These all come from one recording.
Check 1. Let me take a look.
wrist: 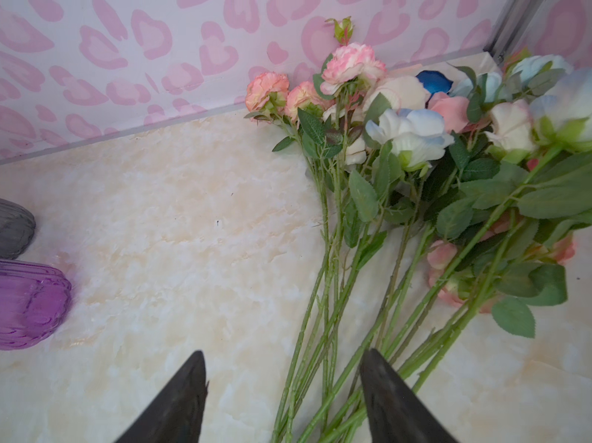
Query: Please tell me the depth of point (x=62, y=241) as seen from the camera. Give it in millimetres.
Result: 388 mm
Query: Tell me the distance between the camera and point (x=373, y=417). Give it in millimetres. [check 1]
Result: 84 mm
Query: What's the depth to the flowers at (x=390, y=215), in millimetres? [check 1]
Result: 300 mm
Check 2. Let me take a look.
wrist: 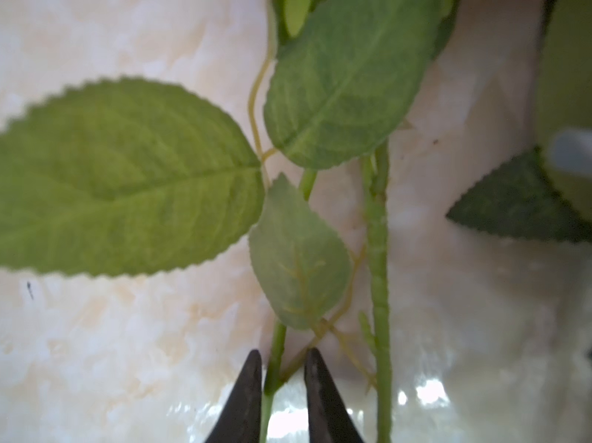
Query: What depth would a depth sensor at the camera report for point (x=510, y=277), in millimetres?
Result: 88 mm
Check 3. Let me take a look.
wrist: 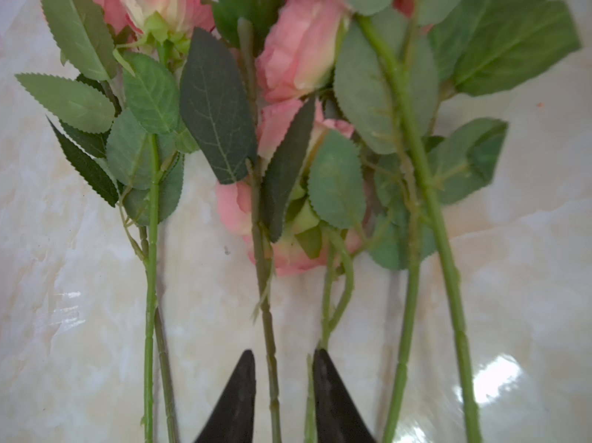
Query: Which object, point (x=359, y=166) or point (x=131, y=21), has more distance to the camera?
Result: point (x=131, y=21)
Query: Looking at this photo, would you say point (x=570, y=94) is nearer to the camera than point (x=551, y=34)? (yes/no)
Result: no
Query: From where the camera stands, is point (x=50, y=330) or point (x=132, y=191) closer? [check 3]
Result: point (x=132, y=191)
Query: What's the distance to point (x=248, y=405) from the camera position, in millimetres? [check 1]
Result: 268 mm
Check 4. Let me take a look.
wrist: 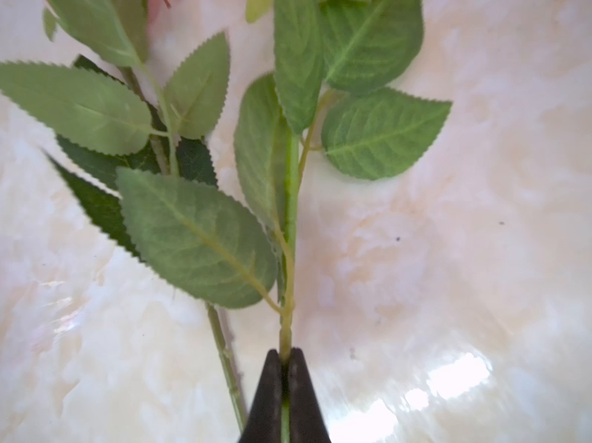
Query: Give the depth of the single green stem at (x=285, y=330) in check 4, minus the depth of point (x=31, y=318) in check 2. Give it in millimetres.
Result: -22 mm
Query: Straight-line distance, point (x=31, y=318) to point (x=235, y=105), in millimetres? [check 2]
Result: 137 mm
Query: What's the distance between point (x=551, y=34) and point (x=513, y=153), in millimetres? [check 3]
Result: 46 mm
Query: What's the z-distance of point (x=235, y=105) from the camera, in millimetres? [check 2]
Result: 96 mm
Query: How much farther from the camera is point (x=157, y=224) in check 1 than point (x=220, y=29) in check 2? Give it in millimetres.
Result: 282 mm
